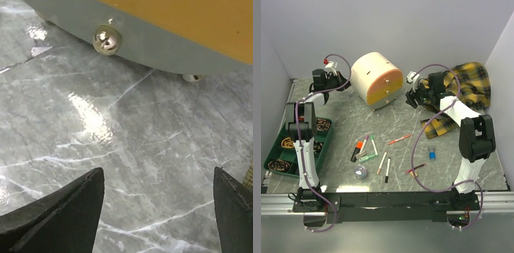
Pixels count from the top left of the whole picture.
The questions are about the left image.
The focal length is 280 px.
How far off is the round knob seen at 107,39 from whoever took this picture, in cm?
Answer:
22.5 centimeters
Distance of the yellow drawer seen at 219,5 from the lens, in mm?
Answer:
152 millimeters
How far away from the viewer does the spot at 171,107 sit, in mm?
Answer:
287 millimeters
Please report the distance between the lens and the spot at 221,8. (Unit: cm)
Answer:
15.3 centimeters
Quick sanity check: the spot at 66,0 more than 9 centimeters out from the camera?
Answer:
yes
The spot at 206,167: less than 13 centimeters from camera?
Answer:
no
